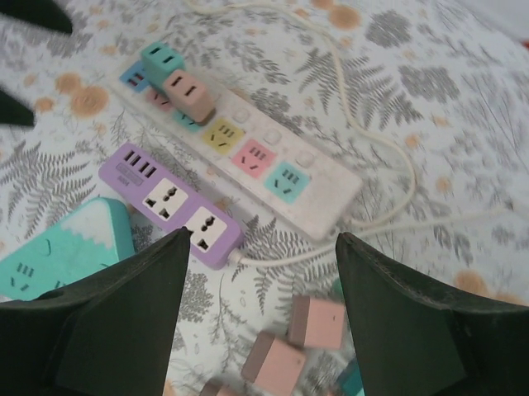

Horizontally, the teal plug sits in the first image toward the left.
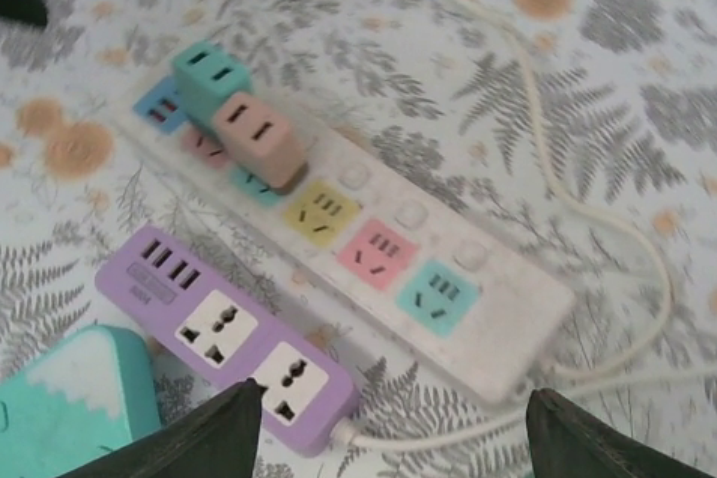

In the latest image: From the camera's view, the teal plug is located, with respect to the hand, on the left.
